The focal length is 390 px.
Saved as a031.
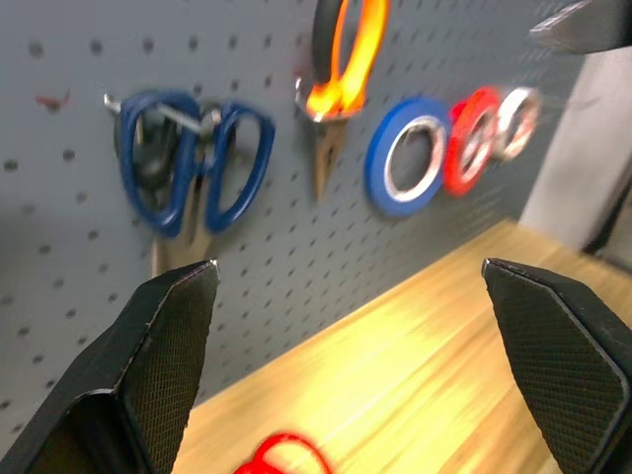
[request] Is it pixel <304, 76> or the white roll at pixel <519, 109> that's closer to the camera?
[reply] pixel <304, 76>
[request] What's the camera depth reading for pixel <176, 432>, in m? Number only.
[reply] 0.07
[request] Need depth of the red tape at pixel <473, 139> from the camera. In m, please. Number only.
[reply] 0.40
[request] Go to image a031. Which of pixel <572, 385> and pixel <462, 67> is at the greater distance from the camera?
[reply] pixel <462, 67>
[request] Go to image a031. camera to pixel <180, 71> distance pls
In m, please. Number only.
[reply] 0.21
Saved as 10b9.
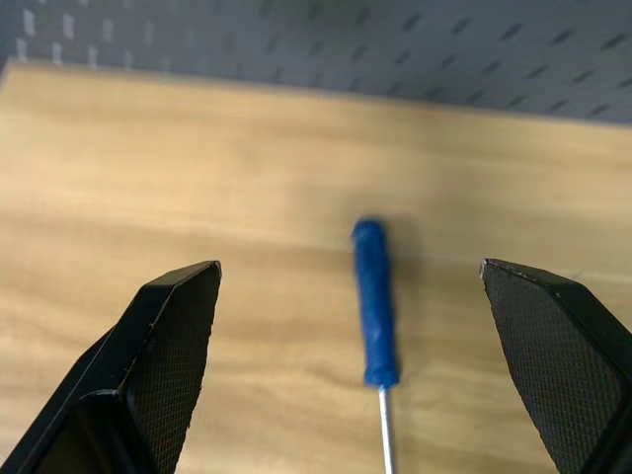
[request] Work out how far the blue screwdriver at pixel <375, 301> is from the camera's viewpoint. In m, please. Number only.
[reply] 0.20
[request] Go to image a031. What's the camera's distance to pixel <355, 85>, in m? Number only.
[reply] 0.25
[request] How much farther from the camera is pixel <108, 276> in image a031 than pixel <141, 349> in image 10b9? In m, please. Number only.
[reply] 0.18
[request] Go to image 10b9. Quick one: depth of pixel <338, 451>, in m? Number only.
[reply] 0.18
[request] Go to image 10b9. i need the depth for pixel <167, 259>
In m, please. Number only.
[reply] 0.22
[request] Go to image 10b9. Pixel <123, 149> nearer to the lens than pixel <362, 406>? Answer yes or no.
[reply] No
